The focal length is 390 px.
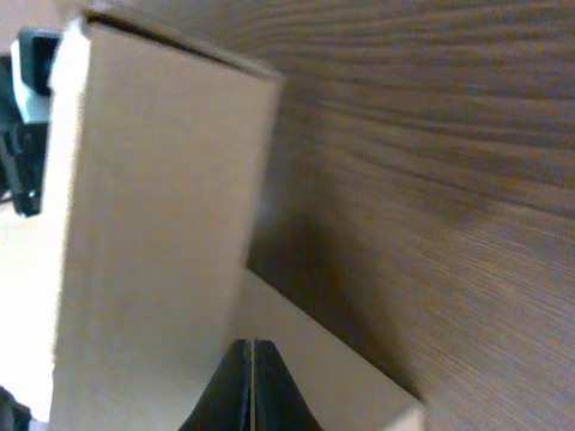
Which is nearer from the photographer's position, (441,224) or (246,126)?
(246,126)

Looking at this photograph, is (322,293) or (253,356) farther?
(322,293)

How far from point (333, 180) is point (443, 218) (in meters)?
0.048

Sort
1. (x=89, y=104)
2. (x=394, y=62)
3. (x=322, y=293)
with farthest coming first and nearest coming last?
(x=322, y=293), (x=394, y=62), (x=89, y=104)

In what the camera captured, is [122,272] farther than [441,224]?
No

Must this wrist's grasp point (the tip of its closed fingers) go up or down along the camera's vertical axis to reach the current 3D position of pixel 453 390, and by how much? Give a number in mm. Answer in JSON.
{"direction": "down", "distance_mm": 25}

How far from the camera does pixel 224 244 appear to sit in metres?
0.095

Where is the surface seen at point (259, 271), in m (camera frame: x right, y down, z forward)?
(-0.019, 0.037, 0.256)

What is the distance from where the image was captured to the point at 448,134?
104 mm

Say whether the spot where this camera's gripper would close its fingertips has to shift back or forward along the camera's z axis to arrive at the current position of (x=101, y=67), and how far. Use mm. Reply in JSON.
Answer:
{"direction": "back", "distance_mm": 27}

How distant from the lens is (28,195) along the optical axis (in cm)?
26.9

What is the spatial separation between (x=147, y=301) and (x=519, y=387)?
0.103m

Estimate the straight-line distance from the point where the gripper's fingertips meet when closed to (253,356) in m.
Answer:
0.014

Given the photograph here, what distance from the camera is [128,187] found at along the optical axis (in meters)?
0.078

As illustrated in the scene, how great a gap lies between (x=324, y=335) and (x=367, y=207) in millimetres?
81

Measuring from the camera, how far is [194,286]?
9.4cm

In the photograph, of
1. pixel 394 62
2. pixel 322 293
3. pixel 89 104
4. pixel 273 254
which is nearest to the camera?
pixel 89 104

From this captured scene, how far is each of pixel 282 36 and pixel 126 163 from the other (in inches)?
3.86

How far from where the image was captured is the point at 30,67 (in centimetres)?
25.4

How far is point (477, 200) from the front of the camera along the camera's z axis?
0.339ft

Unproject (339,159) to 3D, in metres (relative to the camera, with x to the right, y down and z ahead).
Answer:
(0.019, -0.020, 0.145)

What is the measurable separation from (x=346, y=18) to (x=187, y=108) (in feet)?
0.221

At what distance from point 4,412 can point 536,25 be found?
0.524 meters

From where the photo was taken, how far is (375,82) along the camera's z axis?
118mm

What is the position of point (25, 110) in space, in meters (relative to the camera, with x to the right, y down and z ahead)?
(-0.199, -0.080, 0.277)

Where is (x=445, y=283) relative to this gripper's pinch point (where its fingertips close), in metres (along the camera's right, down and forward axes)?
(0.056, -0.014, 0.028)

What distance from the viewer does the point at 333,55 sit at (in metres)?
0.129
